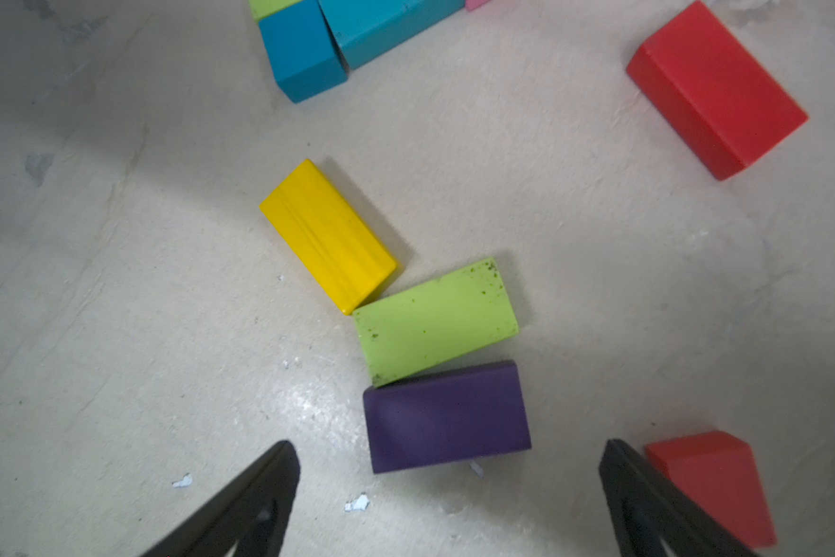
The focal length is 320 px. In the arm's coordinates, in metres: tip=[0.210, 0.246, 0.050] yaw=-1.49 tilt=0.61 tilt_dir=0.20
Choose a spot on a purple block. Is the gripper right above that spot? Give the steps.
Purple block: pixel (453, 415)
Where the gripper would land: (457, 435)
Gap right in the picture ≈ -0.001 m
Gap up in the picture ≈ 0.007 m
Picture right, in the arm's axes = (cos(yaw), sin(yaw)) = (cos(-1.49), sin(-1.49)) = (0.081, -0.997)
Picture up, in the arm's axes = (-sin(yaw), cos(yaw)) = (0.997, 0.081)
Move = gap right * picture right + gap up * picture up = -0.001 * (0.081, -0.997) + 0.007 * (0.997, 0.081) = (0.007, 0.002) m
New position = tip + move = (0.210, 0.246) + (0.007, 0.002) = (0.217, 0.248) m
Distance to move = sqrt(0.007^2 + 0.002^2) = 0.007 m
Lined up (within 0.02 m)? 0.007 < 0.02, so yes
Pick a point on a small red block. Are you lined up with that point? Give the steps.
Small red block: pixel (702, 79)
Where the gripper would land: (457, 435)
Gap right in the picture ≈ 0.096 m
Gap up in the picture ≈ 0.129 m
Picture right, in the arm's axes = (cos(yaw), sin(yaw)) = (cos(-1.49), sin(-1.49)) = (0.081, -0.997)
Picture up, in the arm's axes = (-sin(yaw), cos(yaw)) = (0.997, 0.081)
Move = gap right * picture right + gap up * picture up = 0.096 * (0.081, -0.997) + 0.129 * (0.997, 0.081) = (0.136, -0.085) m
New position = tip + move = (0.210, 0.246) + (0.136, -0.085) = (0.346, 0.161) m
Distance to move = sqrt(0.136^2 + (-0.085)^2) = 0.160 m
Lined up (within 0.02 m)? 0.160 >= 0.02, so no
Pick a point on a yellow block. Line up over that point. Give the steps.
Yellow block: pixel (329, 238)
Where the gripper would land: (457, 435)
Gap right in the picture ≈ -0.053 m
Gap up in the picture ≈ 0.073 m
Picture right, in the arm's axes = (cos(yaw), sin(yaw)) = (cos(-1.49), sin(-1.49)) = (0.081, -0.997)
Picture up, in the arm's axes = (-sin(yaw), cos(yaw)) = (0.997, 0.081)
Move = gap right * picture right + gap up * picture up = -0.053 * (0.081, -0.997) + 0.073 * (0.997, 0.081) = (0.068, 0.059) m
New position = tip + move = (0.210, 0.246) + (0.068, 0.059) = (0.278, 0.305) m
Distance to move = sqrt(0.068^2 + 0.059^2) = 0.090 m
Already lined up (within 0.02 m)? 0.090 >= 0.02, so no
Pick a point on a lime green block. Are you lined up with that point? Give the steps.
Lime green block: pixel (453, 315)
Where the gripper would land: (457, 435)
Gap right in the picture ≈ -0.002 m
Gap up in the picture ≈ 0.042 m
Picture right, in the arm's axes = (cos(yaw), sin(yaw)) = (cos(-1.49), sin(-1.49)) = (0.081, -0.997)
Picture up, in the arm's axes = (-sin(yaw), cos(yaw)) = (0.997, 0.081)
Move = gap right * picture right + gap up * picture up = -0.002 * (0.081, -0.997) + 0.042 * (0.997, 0.081) = (0.042, 0.005) m
New position = tip + move = (0.210, 0.246) + (0.042, 0.005) = (0.252, 0.251) m
Distance to move = sqrt(0.042^2 + 0.005^2) = 0.042 m
Lined up (within 0.02 m)? 0.042 >= 0.02, so no
